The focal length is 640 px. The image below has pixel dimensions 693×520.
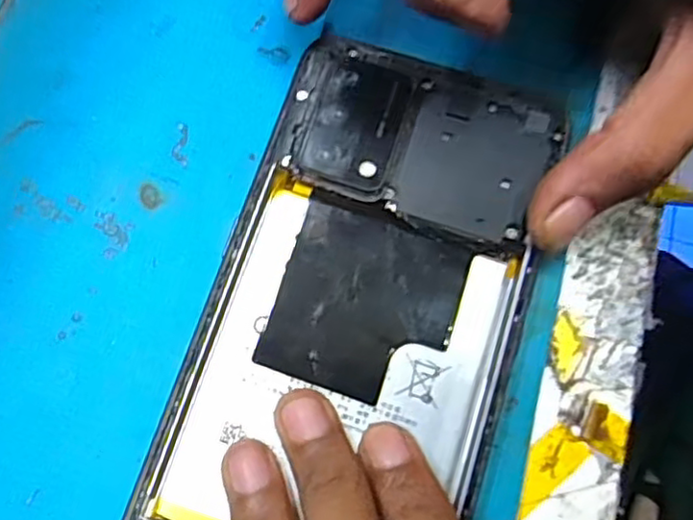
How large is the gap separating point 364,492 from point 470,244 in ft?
0.224

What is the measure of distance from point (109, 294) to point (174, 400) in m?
0.033

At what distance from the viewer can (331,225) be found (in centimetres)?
16.2

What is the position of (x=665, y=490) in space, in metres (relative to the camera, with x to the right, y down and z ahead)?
(0.154, 0.118, 0.358)

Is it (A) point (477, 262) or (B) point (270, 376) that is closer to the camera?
(B) point (270, 376)

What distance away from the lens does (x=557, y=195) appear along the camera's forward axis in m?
0.165

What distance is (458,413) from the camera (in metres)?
0.154

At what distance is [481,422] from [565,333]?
3.5cm

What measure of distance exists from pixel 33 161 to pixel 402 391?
0.111m

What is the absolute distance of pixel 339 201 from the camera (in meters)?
0.166

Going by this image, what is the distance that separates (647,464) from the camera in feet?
1.216

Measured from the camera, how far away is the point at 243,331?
0.491 feet

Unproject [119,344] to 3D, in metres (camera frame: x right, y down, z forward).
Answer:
(-0.056, 0.021, 0.150)

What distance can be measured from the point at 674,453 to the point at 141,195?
1.061 feet

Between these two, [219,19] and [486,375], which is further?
[219,19]

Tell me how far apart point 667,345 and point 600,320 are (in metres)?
0.271

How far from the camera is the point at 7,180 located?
15.6 cm

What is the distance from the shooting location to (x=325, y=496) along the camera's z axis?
0.126 m

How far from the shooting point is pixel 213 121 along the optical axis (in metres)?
0.176

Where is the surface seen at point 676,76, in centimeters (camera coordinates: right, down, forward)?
(6.9, -3.9, 16.6)
